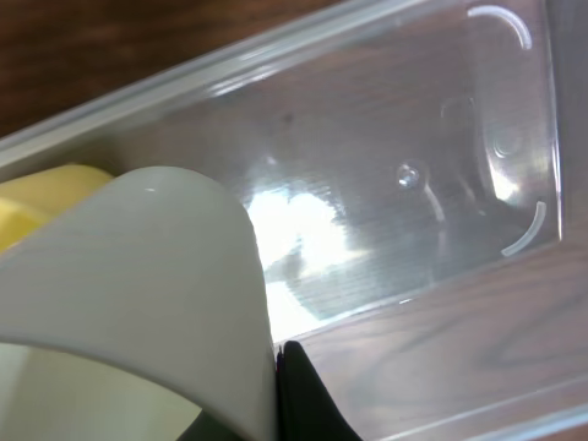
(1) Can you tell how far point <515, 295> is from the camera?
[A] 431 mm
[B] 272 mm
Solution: [B] 272 mm
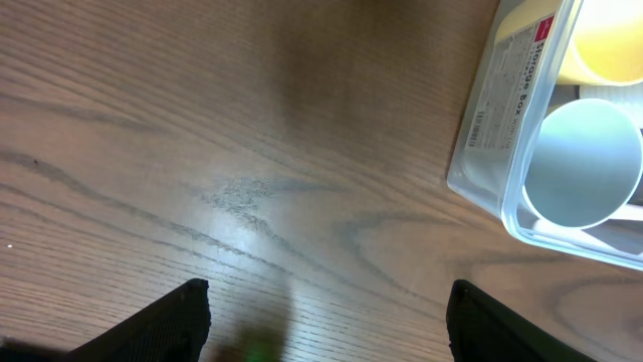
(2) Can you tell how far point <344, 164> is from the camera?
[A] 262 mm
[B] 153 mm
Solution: [A] 262 mm
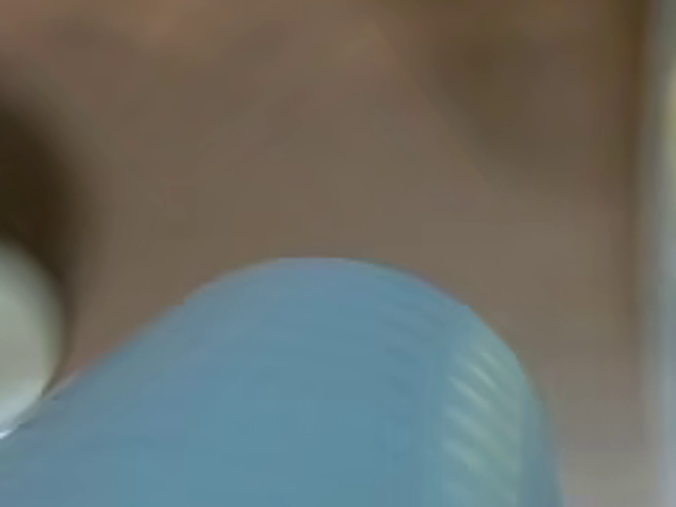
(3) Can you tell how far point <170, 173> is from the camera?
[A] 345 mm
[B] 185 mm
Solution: [A] 345 mm
